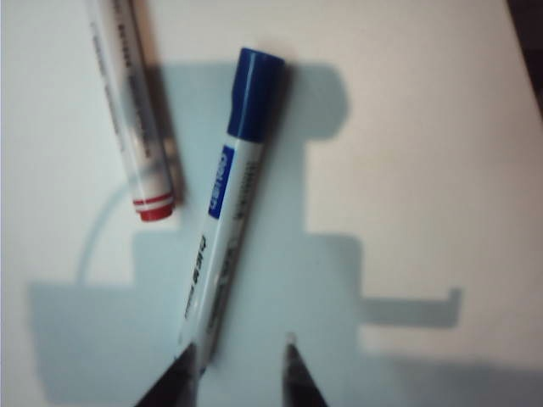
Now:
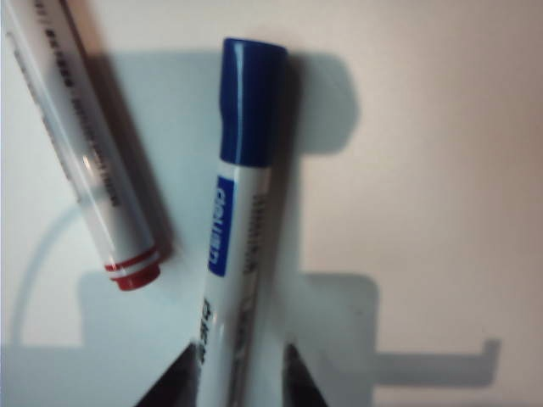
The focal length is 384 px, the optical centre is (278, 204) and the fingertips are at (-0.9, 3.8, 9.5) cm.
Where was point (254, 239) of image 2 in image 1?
[244, 195]
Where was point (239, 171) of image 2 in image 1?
[239, 143]
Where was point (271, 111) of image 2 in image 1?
[267, 102]
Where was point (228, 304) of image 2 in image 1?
[218, 241]
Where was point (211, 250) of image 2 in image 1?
[212, 199]
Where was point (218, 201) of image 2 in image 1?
[221, 163]
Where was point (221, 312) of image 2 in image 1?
[213, 246]
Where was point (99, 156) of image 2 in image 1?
[141, 119]
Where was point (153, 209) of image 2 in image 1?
[172, 165]
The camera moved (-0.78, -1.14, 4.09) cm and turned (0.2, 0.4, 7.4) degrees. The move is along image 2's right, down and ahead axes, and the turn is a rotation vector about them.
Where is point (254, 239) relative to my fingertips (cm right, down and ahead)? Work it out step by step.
Same point in image 1: (244, 195)
Lens distortion: small
With the camera's turn undone = (244, 195) rotated by (-0.2, -0.4, -7.4) degrees = (241, 201)
Disparity in y = 201 - 239 = -38 px
Pixels from centre = 201 - 204 = -3 px
Depth = (focal length * move down - pixels from centre * move ahead) / disparity = (384 * (-1.14) - (-3) * 4.09) / (-38) = (-437.76 - (-12.27)) / (-38) = -425.49 / (-38) = 11.2 cm
Right of the camera = (x - centre x) * depth / focal length = (254 - 278) * 11.2 / 384 = -0.7 cm
Down from the camera = (y - centre y) * depth / focal length = (239 - 204) * 11.2 / 384 = 1.0 cm
From the fingertips = (right, down, depth) - fingertips = (-0.7, 1.0, 11.2) - (-0.9, 3.8, 9.5) = (0.2, -2.8, 1.7) cm
Would the fingertips close on that exact spot? no
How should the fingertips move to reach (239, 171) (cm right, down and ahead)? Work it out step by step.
Same point in image 1: (239, 143)
Lens distortion: small
With the camera's turn undone = (239, 143) rotated by (-0.2, -0.4, -7.4) degrees = (229, 150)
Disparity in y = 150 - 171 = -21 px
Pixels from centre = 150 - 204 = -54 px
Depth = (focal length * move down - pixels from centre * move ahead) / disparity = (384 * (-1.14) - (-54) * 4.09) / (-21) = (-437.76 - (-220.86)) / (-21) = -216.9 / (-21) = 10.3 cm
Right of the camera = (x - centre x) * depth / focal length = (239 - 278) * 10.3 / 384 = -1.0 cm
Down from the camera = (y - centre y) * depth / focal length = (171 - 204) * 10.3 / 384 = -0.9 cm
From the fingertips = (right, down, depth) - fingertips = (-1.0, -0.9, 10.3) - (-0.9, 3.8, 9.5) = (-0.1, -4.7, 0.8) cm
Would the fingertips close on that exact spot? no
